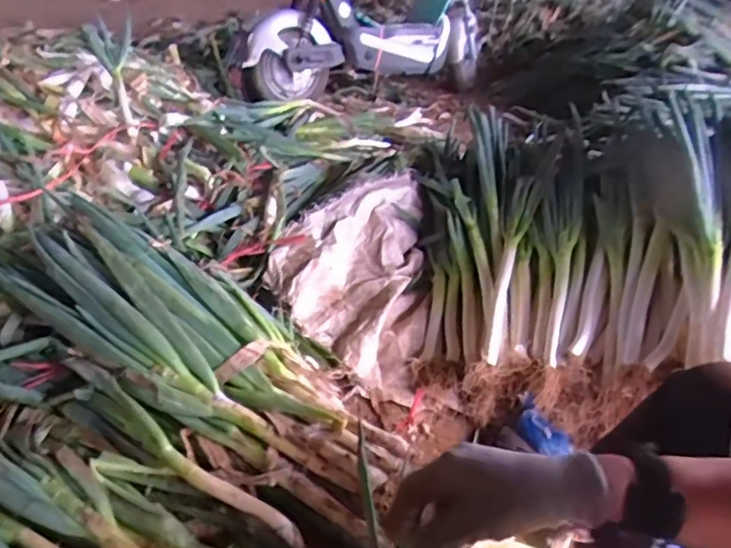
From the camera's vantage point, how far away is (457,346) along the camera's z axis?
110.6 cm

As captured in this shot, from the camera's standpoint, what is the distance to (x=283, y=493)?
771 mm

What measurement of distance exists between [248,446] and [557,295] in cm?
73.5

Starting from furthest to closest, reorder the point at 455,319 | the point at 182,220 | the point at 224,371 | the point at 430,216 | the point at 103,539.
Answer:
the point at 430,216 > the point at 182,220 > the point at 455,319 > the point at 224,371 > the point at 103,539

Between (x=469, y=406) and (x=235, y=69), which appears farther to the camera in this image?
(x=235, y=69)

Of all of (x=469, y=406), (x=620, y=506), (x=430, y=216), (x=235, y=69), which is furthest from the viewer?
(x=235, y=69)

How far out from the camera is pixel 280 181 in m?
1.431

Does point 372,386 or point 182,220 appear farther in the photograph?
point 182,220

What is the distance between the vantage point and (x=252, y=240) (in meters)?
1.282

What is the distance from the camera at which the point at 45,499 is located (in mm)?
704

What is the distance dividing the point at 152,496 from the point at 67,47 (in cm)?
143.9

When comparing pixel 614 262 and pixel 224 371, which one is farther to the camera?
pixel 614 262

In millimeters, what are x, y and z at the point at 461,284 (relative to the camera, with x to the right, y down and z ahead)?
(217, 24, 1177)

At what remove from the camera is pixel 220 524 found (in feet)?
2.408

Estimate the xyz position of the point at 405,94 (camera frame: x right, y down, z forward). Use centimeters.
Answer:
(20.5, -91.7, 269.6)

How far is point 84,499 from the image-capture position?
0.712 metres

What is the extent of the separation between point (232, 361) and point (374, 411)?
11.46 inches

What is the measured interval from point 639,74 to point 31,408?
214.3 cm

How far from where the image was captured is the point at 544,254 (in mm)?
1196

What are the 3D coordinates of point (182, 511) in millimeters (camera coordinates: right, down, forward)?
(-266, 345, 751)

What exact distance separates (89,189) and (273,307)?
23.04 inches

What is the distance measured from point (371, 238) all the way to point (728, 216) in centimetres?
76.9

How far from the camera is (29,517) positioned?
689 millimetres
